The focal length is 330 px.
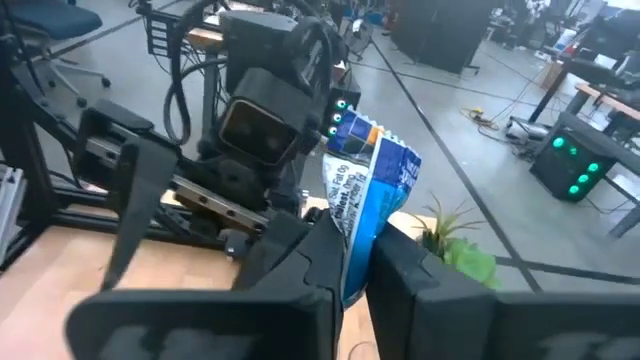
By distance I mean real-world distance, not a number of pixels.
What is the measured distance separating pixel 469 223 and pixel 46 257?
232.2 cm

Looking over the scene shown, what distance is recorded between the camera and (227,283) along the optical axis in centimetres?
51.3

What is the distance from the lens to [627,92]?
9.436 feet

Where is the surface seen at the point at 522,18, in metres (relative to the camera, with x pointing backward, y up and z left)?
(-5.151, 2.600, -3.303)

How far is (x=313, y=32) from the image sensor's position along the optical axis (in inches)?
9.60

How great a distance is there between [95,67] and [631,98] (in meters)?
4.641

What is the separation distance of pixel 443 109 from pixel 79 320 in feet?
14.591

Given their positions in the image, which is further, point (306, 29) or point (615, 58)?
point (615, 58)

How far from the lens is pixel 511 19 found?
5.251m

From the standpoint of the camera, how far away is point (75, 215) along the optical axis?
0.528 metres

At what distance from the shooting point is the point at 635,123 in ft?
9.449

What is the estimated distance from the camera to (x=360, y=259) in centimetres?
8.8

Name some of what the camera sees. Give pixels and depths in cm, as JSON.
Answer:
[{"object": "blue bar", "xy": [367, 195], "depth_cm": 8.9}]

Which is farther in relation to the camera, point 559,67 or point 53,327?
point 559,67

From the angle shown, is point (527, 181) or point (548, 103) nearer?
point (527, 181)

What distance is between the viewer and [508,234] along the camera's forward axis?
2.281m

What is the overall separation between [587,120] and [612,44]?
73.9cm

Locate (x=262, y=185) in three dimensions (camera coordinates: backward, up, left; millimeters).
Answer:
(-227, -4, 39)
